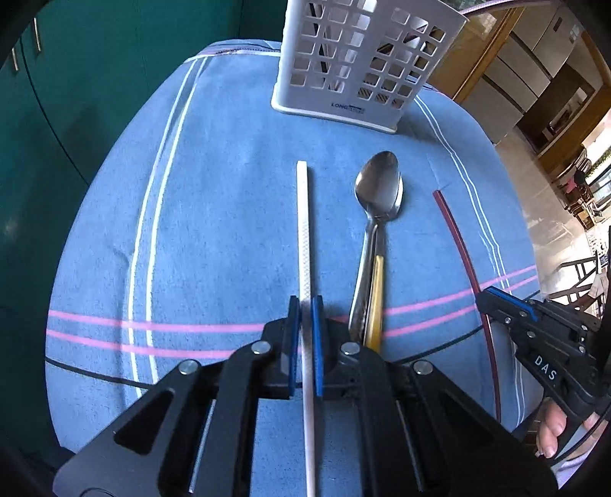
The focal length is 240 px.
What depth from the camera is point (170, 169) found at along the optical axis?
0.503 feet

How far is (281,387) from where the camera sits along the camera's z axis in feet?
0.207

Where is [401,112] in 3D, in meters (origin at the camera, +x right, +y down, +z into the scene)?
(0.099, -0.135, 0.201)

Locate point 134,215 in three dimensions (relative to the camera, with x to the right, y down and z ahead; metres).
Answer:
(-0.120, -0.020, 0.133)

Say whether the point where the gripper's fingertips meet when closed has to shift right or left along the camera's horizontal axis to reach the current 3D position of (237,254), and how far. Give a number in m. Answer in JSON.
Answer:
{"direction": "left", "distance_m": 0.041}

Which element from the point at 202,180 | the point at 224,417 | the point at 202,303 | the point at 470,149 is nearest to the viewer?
the point at 224,417

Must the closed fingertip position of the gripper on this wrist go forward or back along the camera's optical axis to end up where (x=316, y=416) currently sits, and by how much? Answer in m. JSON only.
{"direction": "back", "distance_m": 0.021}

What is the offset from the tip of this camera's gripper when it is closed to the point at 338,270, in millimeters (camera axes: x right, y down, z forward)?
(21, -18, 20)

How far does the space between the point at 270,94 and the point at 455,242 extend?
238 millimetres

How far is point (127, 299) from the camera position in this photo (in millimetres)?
111

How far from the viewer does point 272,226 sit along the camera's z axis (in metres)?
0.153

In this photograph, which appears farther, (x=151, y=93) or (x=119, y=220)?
(x=151, y=93)

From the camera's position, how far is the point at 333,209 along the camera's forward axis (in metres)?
0.170

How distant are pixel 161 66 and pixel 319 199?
2.936ft

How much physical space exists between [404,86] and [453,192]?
0.404ft

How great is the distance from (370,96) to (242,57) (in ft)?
0.636

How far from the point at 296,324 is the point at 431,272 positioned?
12.6cm

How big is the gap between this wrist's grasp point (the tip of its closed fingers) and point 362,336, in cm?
4.2

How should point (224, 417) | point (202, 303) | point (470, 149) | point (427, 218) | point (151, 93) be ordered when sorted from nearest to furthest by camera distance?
point (224, 417) → point (202, 303) → point (427, 218) → point (470, 149) → point (151, 93)

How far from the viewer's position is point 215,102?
19.3cm

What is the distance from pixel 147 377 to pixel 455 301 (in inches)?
8.92

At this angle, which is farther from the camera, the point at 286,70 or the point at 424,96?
the point at 424,96

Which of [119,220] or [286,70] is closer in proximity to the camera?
[119,220]

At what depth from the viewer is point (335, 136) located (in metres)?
0.205

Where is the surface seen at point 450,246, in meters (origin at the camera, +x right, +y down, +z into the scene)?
(0.130, 0.003, 0.184)

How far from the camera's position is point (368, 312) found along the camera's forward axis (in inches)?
5.49

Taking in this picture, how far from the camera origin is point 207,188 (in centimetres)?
15.4
